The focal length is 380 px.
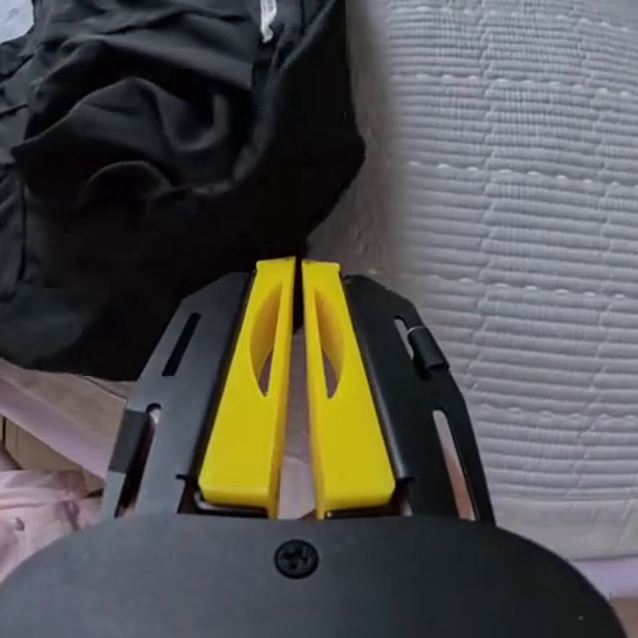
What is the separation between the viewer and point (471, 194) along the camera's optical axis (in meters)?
0.236

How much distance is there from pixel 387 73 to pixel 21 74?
1.796ft

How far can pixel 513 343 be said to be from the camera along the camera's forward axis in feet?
0.740

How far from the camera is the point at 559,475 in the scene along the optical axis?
0.211 m

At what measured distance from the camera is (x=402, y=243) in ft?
0.807

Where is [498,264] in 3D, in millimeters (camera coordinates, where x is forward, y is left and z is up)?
(231, -117, 33)

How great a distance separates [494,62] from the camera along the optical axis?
9.17 inches

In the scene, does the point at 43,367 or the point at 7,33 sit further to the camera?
the point at 7,33

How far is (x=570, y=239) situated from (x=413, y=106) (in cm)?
14.6

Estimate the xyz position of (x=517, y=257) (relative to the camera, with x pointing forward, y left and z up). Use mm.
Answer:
(228, -130, 37)

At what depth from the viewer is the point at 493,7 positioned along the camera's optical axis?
234mm

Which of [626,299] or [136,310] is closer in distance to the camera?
[626,299]

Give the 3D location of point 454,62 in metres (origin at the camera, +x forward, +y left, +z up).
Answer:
(0.240, -0.108, 0.192)

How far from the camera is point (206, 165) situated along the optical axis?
10.72 inches

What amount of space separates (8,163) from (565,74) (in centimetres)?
61.2

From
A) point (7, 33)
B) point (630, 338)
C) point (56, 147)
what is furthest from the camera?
point (7, 33)

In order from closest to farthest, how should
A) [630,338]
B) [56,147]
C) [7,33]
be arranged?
[630,338]
[56,147]
[7,33]

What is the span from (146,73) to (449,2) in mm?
298

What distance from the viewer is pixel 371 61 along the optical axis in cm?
25.9

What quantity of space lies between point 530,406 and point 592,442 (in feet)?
0.172

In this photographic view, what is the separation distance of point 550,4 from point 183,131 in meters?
0.342

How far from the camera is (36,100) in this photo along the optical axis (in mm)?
308
